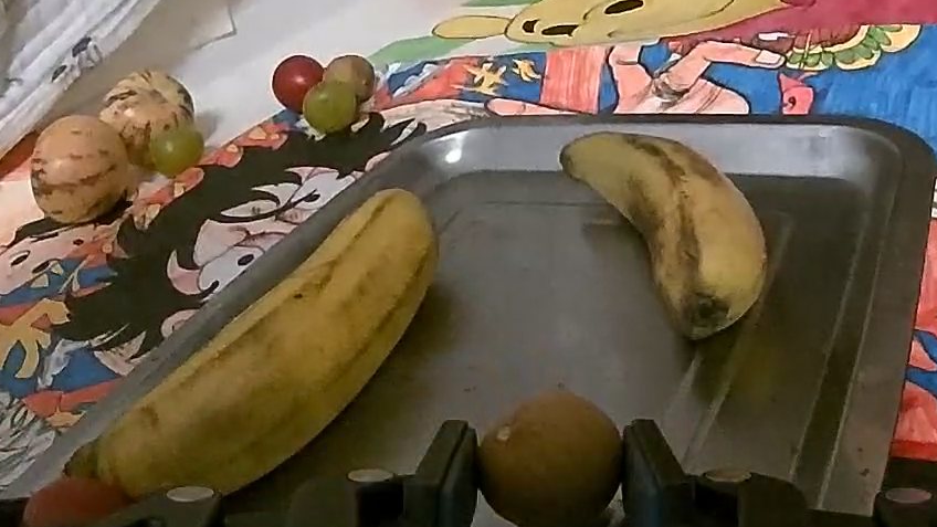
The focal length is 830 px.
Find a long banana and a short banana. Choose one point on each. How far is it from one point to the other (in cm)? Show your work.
Long banana: at (286, 357), depth ≈ 20.0 cm
Short banana: at (684, 235), depth ≈ 20.4 cm
Difference in the image plane ≈ 10.4 cm
Depth difference = 20.4 - 20.0 = 0.4 cm
Distance = √(difference in the image plane² + depth difference²) = √(10.4² + 0.4²) = 10.4 cm
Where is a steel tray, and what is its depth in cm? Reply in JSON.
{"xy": [828, 191], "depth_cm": 25.6}
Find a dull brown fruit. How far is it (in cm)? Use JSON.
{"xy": [551, 462], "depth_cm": 13.5}
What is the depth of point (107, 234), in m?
0.352
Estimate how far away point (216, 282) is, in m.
0.297
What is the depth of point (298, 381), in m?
0.200
